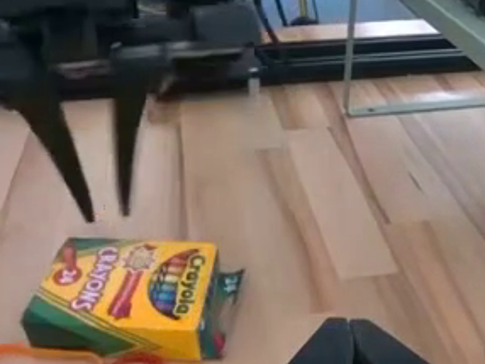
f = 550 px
Figure out the length of the box at (136, 295). 11.1 centimeters
